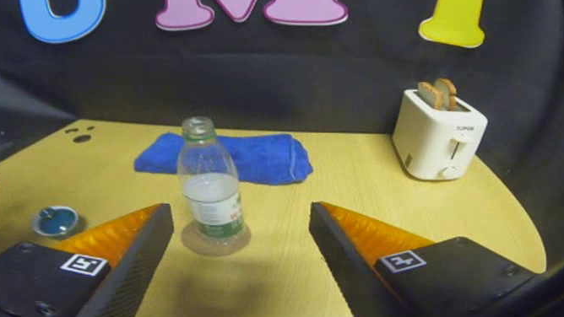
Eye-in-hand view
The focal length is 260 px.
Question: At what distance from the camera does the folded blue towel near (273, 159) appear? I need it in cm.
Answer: 47.9cm.

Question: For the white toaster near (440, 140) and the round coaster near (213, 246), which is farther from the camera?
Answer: The white toaster.

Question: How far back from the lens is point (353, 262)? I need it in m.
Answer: 0.093m.

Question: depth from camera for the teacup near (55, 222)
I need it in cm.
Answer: 25.2cm.

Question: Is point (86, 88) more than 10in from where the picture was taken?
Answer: Yes.

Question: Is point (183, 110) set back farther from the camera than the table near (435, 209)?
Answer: Yes.

